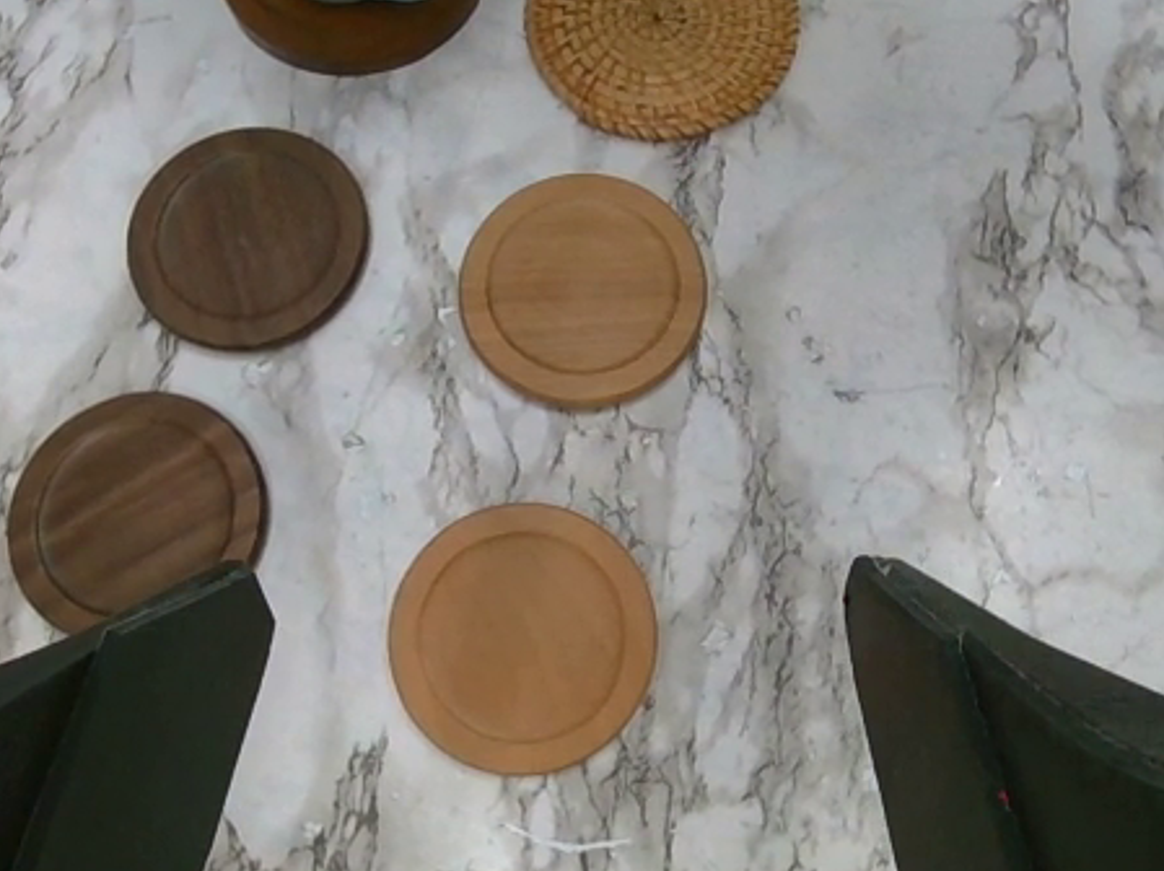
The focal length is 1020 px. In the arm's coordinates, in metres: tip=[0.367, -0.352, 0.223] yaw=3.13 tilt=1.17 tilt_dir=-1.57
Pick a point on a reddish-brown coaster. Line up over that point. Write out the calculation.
Reddish-brown coaster: at (136, 506)
Going straight down, the gripper lands at: (593, 684)
Offset right in the image ≈ -0.159 m
Offset up in the image ≈ 0.061 m
Image right, in the arm's axes = (cos(yaw), sin(yaw)) = (cos(3.13), sin(3.13)) = (-1.000, 0.012)
Image up, in the arm's axes = (-sin(yaw), cos(yaw)) = (-0.012, -1.000)
Move = offset right · image right + offset up · image up = -0.159 · (-1.000, 0.012) + 0.061 · (-0.012, -1.000) = (0.158, -0.063) m
New position = tip + move = (0.367, -0.352) + (0.158, -0.063) = (0.525, -0.415) m
Distance to move = √(0.158² + (-0.063)²) = 0.170 m
Already lined up (within 0.02 m)? 0.170 ≥ 0.02, so no
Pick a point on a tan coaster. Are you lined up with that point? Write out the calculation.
Tan coaster: at (522, 633)
Going straight down, the gripper lands at: (593, 684)
Offset right in the image ≈ -0.023 m
Offset up in the image ≈ 0.017 m
Image right, in the arm's axes = (cos(yaw), sin(yaw)) = (cos(3.13), sin(3.13)) = (-1.000, 0.012)
Image up, in the arm's axes = (-sin(yaw), cos(yaw)) = (-0.012, -1.000)
Move = offset right · image right + offset up · image up = -0.023 · (-1.000, 0.012) + 0.017 · (-0.012, -1.000) = (0.023, -0.017) m
New position = tip + move = (0.367, -0.352) + (0.023, -0.017) = (0.390, -0.369) m
Distance to move = √(0.023² + (-0.017)²) = 0.029 m
Lined up (within 0.02 m)? 0.029 ≥ 0.02, so no
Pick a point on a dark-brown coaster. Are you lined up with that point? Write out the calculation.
Dark-brown coaster: at (250, 239)
Going straight down, the gripper lands at: (593, 684)
Offset right in the image ≈ -0.126 m
Offset up in the image ≈ 0.161 m
Image right, in the arm's axes = (cos(yaw), sin(yaw)) = (cos(3.13), sin(3.13)) = (-1.000, 0.012)
Image up, in the arm's axes = (-sin(yaw), cos(yaw)) = (-0.012, -1.000)
Move = offset right · image right + offset up · image up = -0.126 · (-1.000, 0.012) + 0.161 · (-0.012, -1.000) = (0.124, -0.163) m
New position = tip + move = (0.367, -0.352) + (0.124, -0.163) = (0.491, -0.515) m
Distance to move = √(0.124² + (-0.163)²) = 0.205 m
Lined up (within 0.02 m)? 0.205 ≥ 0.02, so no
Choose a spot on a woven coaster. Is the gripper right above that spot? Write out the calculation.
Woven coaster: at (664, 19)
Going straight down, the gripper lands at: (593, 684)
Offset right in the image ≈ 0.030 m
Offset up in the image ≈ 0.254 m
Image right, in the arm's axes = (cos(yaw), sin(yaw)) = (cos(3.13), sin(3.13)) = (-1.000, 0.012)
Image up, in the arm's axes = (-sin(yaw), cos(yaw)) = (-0.012, -1.000)
Move = offset right · image right + offset up · image up = 0.030 · (-1.000, 0.012) + 0.254 · (-0.012, -1.000) = (-0.033, -0.254) m
New position = tip + move = (0.367, -0.352) + (-0.033, -0.254) = (0.334, -0.606) m
Distance to move = √((-0.033)² + (-0.254)²) = 0.256 m
Lined up (within 0.02 m)? 0.256 ≥ 0.02, so no
